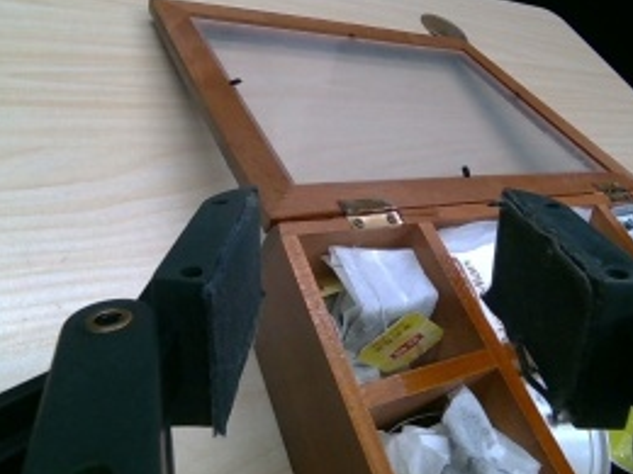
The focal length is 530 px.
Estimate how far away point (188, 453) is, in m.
0.175
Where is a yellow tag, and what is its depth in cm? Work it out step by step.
Location: (412, 334)
Edge pixels: (371, 366), (431, 321)
Apparent span = sqrt((431 - 371)**2 + (366 - 321)**2) = 75 px
True span ~ 2.8 cm
Depth = focal length * true span / apparent span = 530 * 2.8 / 75 = 19.8 cm
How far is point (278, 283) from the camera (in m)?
0.185
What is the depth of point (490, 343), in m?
0.186
